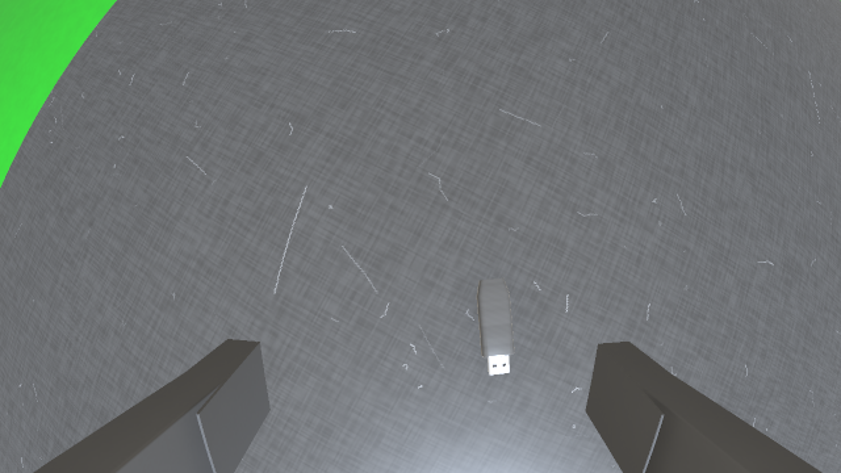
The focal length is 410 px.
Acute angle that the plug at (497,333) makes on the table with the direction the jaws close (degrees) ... 85 degrees
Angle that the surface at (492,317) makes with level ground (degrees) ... 0 degrees
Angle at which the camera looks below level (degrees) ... 79 degrees
